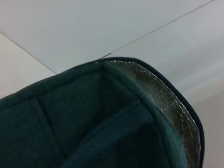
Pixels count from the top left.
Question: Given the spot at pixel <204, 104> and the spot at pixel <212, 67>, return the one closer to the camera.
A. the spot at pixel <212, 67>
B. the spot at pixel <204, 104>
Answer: A

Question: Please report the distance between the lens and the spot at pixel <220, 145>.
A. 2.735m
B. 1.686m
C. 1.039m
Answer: B

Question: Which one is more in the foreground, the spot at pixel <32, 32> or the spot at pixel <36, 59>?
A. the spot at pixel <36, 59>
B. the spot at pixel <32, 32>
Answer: B

